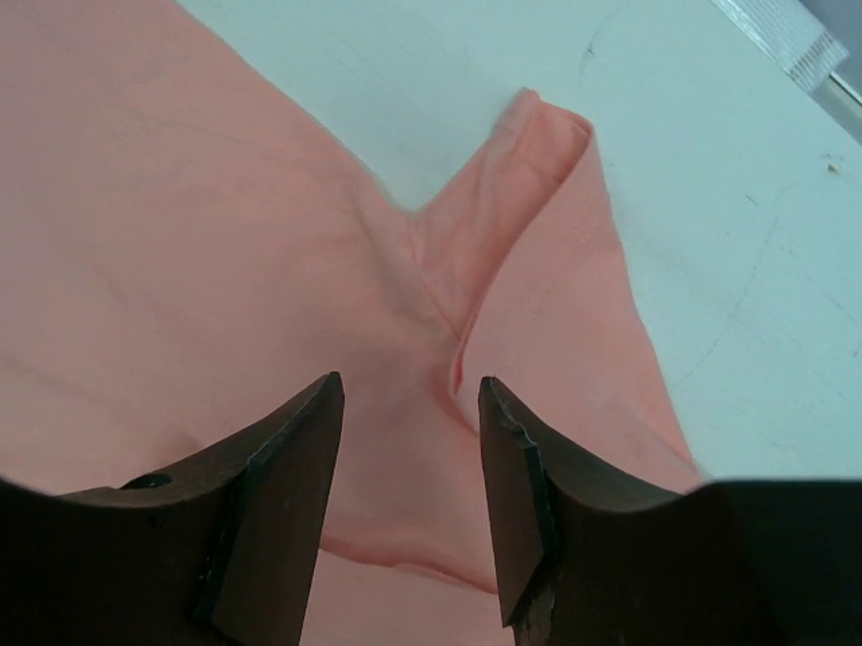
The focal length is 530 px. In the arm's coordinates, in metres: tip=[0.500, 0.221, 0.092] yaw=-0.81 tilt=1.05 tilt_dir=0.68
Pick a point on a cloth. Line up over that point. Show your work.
Cloth: at (205, 256)
Going straight down, the gripper lands at: (391, 397)
Gap right in the image ~ -0.077 m
Gap up in the image ~ 0.055 m
Image right, in the arm's axes = (cos(yaw), sin(yaw)) = (cos(-0.81), sin(-0.81)) = (0.689, -0.724)
Image up, in the arm's axes = (-sin(yaw), cos(yaw)) = (0.724, 0.689)
Move = gap right * image right + gap up * image up = -0.077 * (0.689, -0.724) + 0.055 * (0.724, 0.689) = (-0.013, 0.094) m
Target = tip + move = (0.500, 0.221) + (-0.013, 0.094) = (0.487, 0.315) m
Length of the move = sqrt((-0.013)**2 + 0.094**2) = 0.095 m
Lined up already (within 0.02 m)? 0.095 >= 0.02, so no
